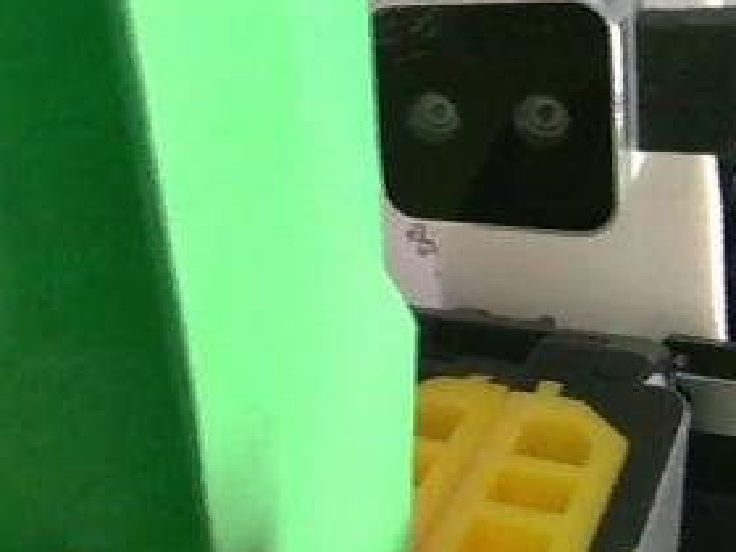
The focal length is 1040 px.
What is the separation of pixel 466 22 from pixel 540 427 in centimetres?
6.4

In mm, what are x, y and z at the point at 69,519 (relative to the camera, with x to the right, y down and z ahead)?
(-26, 21, 88)

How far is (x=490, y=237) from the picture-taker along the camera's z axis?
0.196 meters

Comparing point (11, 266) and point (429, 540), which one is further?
point (429, 540)

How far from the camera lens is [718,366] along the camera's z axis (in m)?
0.184

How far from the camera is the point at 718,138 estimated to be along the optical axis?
169 mm

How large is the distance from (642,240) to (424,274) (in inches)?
20.93

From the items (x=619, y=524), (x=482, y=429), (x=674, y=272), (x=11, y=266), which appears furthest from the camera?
(x=674, y=272)

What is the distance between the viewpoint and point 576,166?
17.3 centimetres

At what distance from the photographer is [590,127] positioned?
0.168 meters

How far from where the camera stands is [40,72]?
80 mm

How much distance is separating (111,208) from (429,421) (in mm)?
90

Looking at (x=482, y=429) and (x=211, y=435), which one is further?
(x=482, y=429)

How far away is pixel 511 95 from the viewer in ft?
0.560

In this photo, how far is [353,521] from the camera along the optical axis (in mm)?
119

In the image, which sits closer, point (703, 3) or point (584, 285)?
point (703, 3)

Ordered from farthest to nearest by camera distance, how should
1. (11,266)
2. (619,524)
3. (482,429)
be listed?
(482,429)
(619,524)
(11,266)

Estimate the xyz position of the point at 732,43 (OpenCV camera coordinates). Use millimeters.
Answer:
(53, -34, 160)

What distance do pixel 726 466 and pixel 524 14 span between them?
0.272ft

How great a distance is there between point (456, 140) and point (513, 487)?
6.0 centimetres

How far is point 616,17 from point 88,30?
3.91 inches

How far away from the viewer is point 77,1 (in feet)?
0.263

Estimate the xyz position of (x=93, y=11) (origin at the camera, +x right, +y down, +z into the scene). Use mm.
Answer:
(-22, -21, 81)
